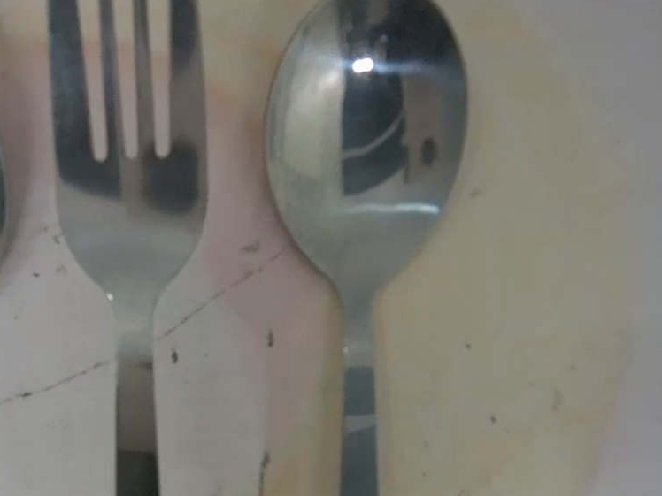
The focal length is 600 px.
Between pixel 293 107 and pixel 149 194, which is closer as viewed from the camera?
pixel 149 194

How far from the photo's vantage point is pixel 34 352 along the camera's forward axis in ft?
0.372

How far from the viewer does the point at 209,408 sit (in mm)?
121

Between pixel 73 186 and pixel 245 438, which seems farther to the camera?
pixel 245 438

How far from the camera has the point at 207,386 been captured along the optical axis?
121 mm

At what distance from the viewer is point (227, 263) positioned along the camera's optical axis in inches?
4.86

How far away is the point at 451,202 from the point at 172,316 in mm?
60

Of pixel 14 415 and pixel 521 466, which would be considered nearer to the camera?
pixel 14 415

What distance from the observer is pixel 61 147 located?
8.7cm

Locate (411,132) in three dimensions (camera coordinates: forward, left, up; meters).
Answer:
(0.113, -0.012, 0.018)

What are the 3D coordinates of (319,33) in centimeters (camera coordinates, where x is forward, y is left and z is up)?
(11.5, 0.3, 3.6)

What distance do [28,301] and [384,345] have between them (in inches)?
2.94

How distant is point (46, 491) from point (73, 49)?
8.4 cm

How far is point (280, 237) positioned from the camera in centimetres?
12.6

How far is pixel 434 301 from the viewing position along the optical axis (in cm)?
13.3

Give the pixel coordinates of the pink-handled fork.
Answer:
(130,151)

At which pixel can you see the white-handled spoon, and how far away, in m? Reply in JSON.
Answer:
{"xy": [367, 120], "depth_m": 0.111}

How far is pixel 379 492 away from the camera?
12.8 centimetres

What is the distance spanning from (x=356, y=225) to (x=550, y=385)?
5.1 cm
